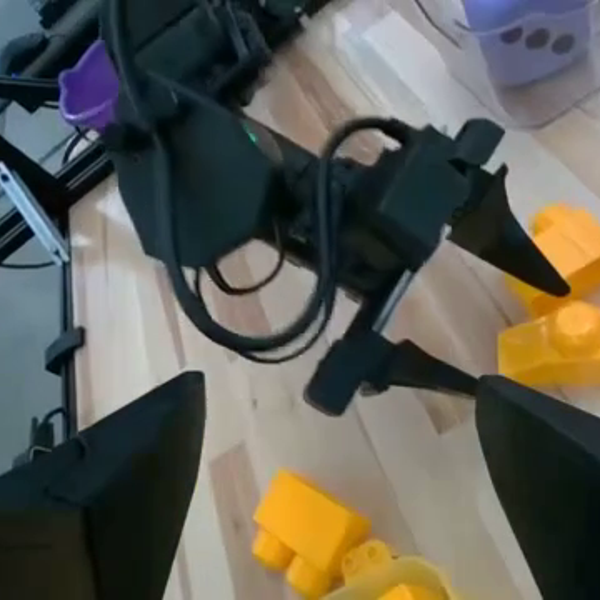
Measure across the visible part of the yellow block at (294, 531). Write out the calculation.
Actual size ≈ 6.4 cm
Edges: (258, 508), (340, 560)
Size in pixels = √((340 − 258)² + (560 − 508)²) = 97 px
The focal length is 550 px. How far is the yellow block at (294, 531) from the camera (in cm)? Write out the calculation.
Depth = focal length × actual size / size in pixels = 550 × 6.4 / 97 = 36.3 cm
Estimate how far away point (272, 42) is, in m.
0.691
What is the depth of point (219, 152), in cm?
21.1
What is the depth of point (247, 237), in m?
0.215
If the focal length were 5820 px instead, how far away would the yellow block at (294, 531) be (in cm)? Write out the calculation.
Depth = focal length × actual size / size in pixels = 5820 × 6.4 / 97 = 384.0 cm
